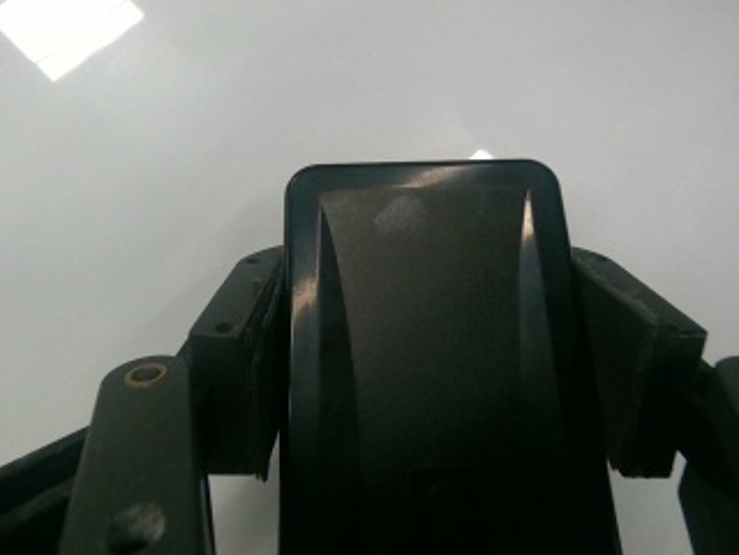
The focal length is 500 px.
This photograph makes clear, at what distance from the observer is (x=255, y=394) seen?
72 millimetres

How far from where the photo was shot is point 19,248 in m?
0.12

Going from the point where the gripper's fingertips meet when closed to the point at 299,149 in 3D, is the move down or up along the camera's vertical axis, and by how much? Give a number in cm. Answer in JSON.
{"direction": "up", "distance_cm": 4.0}

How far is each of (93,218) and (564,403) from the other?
0.12 metres

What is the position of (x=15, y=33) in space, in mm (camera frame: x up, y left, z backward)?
(71, 103, -143)

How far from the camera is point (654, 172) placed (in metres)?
0.13

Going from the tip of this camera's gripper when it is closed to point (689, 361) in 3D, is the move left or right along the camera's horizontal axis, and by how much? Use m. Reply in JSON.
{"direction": "right", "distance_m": 0.034}

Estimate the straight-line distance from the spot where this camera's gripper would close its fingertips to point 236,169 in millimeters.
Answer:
58

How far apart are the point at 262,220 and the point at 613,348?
0.08m

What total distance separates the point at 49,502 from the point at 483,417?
59 millimetres

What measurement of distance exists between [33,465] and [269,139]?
93 mm

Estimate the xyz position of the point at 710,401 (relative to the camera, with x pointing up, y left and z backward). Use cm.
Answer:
(-1.6, -4.5, -6.6)

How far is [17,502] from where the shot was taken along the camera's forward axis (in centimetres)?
6.3

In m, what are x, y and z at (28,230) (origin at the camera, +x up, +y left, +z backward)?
(0.012, 0.085, -0.123)

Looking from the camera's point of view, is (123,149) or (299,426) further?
(123,149)

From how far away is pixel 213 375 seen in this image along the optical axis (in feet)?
0.23

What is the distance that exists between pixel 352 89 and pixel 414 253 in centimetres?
7.8

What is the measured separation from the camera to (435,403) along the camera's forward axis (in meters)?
0.07

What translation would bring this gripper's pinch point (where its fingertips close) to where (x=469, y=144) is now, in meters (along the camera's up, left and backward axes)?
(0.041, -0.017, -0.019)

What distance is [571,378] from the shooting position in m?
0.08

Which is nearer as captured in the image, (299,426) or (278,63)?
(299,426)

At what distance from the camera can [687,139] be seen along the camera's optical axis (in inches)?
5.18

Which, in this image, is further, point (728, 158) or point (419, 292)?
point (728, 158)

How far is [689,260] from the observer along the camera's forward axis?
0.12 m
